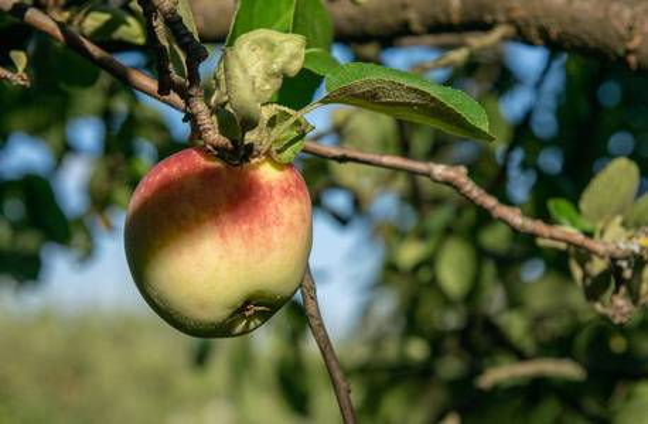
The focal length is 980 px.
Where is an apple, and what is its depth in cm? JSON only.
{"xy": [218, 240], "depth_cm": 37.7}
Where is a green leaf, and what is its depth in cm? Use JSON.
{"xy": [406, 98], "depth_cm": 36.2}
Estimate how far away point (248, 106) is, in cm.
35.2
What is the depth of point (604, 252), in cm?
50.8
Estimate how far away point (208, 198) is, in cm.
38.1
